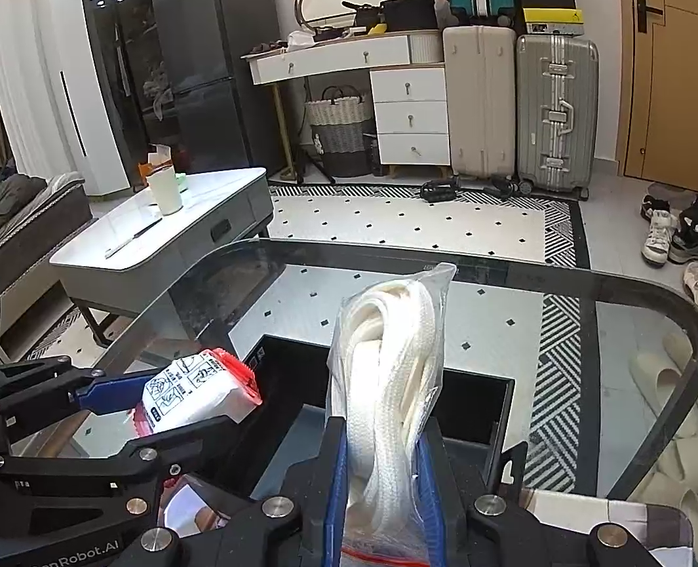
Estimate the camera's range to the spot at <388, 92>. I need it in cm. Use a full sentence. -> The spot at <388, 92> is at a depth of 168.9 centimeters.
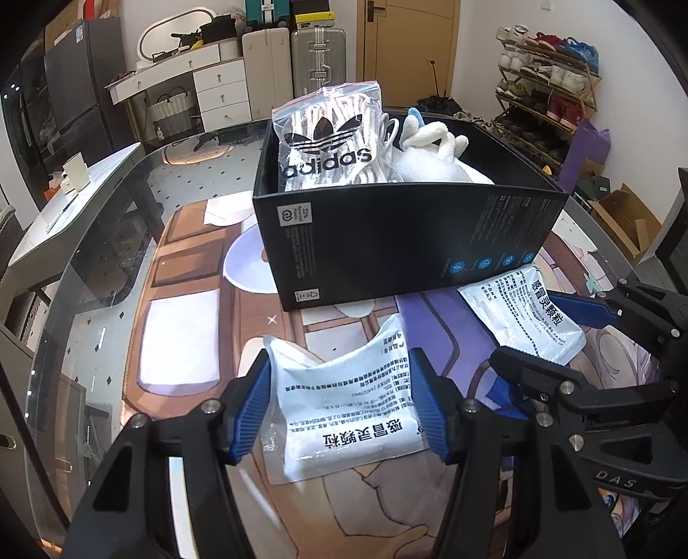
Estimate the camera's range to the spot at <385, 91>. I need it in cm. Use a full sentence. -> The spot at <385, 91> is at a depth of 183.4 centimeters.
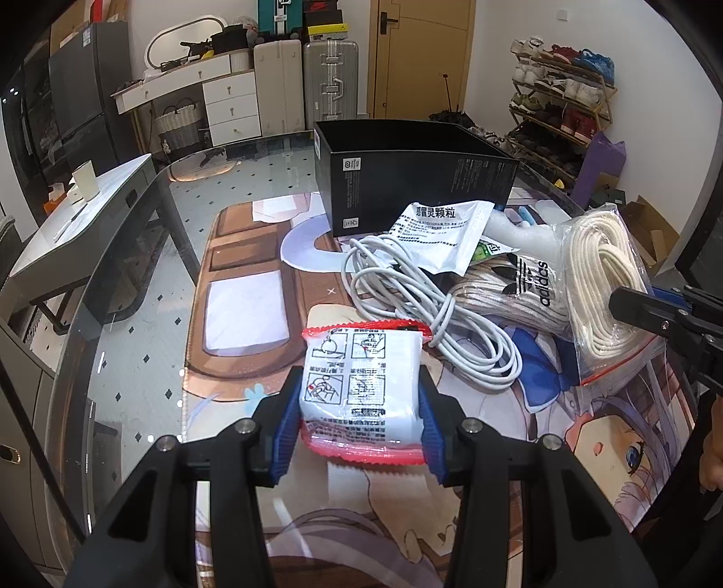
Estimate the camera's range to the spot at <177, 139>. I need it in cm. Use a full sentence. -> The spot at <177, 139> is at a depth of 136.5 centimeters.
